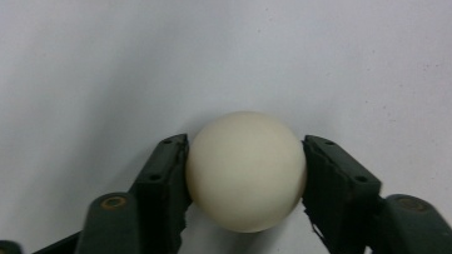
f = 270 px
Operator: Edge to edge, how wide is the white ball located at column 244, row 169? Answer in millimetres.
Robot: 33 mm.
